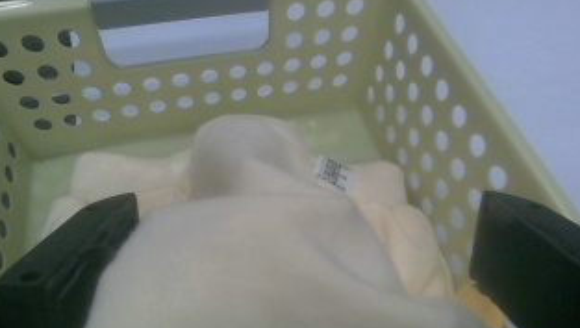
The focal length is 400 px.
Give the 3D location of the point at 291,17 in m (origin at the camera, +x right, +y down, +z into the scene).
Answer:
(0.001, -0.071, 0.199)

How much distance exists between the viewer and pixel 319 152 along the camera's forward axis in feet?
0.765

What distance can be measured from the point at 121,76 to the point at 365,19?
126mm

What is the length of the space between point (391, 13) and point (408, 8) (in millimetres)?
13

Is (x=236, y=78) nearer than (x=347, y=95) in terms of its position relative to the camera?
Yes

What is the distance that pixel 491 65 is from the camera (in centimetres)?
29.5

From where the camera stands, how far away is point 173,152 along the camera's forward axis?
0.749 ft

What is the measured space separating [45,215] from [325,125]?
6.38 inches

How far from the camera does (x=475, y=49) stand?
0.303 m

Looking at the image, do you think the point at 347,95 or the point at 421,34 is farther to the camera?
the point at 347,95

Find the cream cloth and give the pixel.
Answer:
[264, 278]

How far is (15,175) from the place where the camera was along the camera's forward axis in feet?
0.633

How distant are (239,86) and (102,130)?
80 mm

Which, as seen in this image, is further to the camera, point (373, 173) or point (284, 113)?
point (284, 113)

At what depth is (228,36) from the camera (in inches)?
11.43

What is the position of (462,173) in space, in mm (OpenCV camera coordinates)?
(70, 4, 169)

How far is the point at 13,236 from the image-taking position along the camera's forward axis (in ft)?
0.584

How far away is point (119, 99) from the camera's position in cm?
20.7
